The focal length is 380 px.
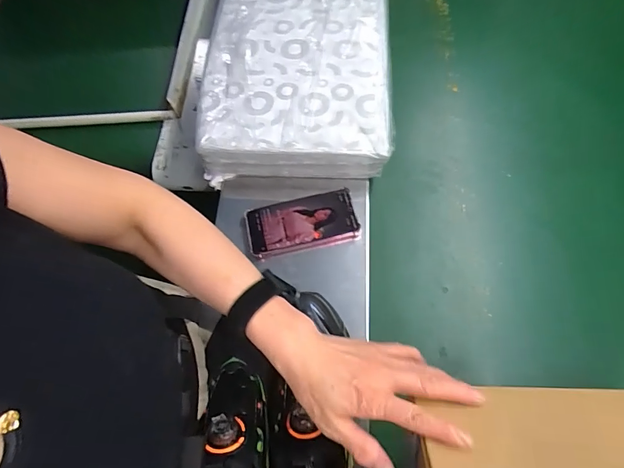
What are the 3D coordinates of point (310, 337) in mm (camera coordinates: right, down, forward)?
(-2, 90, 336)

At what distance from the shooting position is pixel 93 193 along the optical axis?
0.295 meters

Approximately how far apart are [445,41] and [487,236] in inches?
16.35

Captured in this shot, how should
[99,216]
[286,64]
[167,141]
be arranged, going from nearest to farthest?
[99,216], [286,64], [167,141]

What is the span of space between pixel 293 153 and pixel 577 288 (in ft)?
1.597

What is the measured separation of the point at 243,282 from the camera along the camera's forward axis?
0.338 m

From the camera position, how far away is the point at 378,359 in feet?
1.100

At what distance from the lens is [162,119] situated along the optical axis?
0.772 m

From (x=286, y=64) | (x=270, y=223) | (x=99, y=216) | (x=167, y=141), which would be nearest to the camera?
(x=99, y=216)

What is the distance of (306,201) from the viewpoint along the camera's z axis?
582 millimetres

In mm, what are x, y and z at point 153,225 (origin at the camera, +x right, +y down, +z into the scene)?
(-136, -7, 322)

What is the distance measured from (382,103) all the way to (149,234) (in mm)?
410

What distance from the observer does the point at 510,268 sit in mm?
634

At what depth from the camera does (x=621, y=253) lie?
583mm

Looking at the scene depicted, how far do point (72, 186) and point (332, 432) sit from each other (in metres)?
0.279

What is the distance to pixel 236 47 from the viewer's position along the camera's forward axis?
639mm

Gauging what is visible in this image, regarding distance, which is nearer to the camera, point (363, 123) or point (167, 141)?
point (363, 123)

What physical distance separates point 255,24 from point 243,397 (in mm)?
606

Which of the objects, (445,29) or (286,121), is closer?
(286,121)

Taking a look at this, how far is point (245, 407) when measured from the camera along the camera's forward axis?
0.399 m

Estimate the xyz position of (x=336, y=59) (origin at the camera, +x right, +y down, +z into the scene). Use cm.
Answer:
(3.9, -29.0, 62.7)

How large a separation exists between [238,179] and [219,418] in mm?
372

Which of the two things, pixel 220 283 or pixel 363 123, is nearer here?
pixel 220 283
